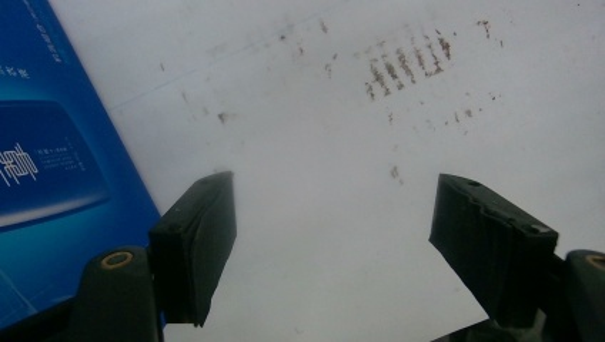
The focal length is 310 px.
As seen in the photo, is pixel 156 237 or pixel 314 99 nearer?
pixel 156 237

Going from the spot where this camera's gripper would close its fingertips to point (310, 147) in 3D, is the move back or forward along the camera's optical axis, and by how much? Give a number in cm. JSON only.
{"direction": "forward", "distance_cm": 13.4}

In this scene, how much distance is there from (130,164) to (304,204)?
14.0 cm

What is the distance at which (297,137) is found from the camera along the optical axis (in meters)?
0.25

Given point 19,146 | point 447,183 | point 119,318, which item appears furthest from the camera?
point 19,146

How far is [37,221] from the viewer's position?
14.6 centimetres

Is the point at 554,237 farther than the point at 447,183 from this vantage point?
No

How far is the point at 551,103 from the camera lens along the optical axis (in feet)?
0.81

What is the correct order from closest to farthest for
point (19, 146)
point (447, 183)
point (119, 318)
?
1. point (119, 318)
2. point (447, 183)
3. point (19, 146)

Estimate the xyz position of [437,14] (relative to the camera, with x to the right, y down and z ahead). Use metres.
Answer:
(0.102, -0.119, 0.233)

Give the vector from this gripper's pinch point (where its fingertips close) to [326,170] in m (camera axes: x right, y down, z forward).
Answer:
(0.009, -0.008, 0.138)

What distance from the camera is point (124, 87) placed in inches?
9.27

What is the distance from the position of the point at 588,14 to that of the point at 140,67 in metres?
0.34

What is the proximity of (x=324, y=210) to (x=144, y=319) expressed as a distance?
0.697ft

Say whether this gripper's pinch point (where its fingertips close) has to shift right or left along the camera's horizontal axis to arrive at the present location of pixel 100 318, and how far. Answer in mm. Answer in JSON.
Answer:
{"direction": "left", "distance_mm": 43}

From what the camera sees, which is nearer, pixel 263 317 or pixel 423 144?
pixel 423 144

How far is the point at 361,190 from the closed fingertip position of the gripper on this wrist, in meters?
0.15

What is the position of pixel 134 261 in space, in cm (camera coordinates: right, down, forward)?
(-3.5, 1.9, 6.4)

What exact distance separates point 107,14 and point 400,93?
227 millimetres

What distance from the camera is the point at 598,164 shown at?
0.26m

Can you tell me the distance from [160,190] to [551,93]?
12.76 inches

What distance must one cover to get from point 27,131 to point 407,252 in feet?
0.89

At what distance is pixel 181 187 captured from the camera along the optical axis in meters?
0.25

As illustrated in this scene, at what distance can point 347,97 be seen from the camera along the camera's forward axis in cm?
24.2

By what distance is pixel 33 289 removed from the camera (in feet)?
0.43

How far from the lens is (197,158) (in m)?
0.25

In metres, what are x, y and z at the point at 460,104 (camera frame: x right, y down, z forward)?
(0.125, -0.053, 0.246)
